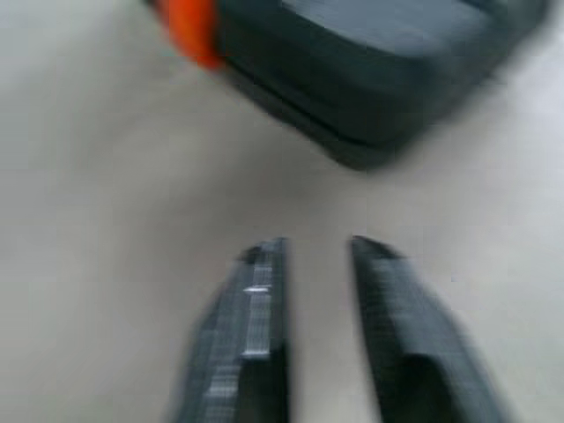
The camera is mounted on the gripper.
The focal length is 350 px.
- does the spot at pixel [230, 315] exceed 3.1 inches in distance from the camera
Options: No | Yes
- No
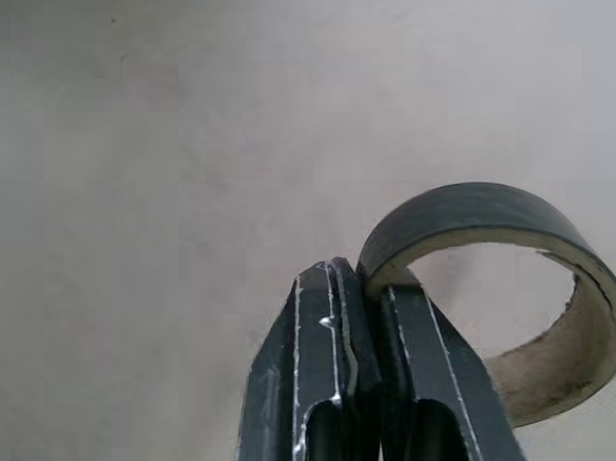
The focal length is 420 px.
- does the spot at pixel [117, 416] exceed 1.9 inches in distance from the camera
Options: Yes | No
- Yes
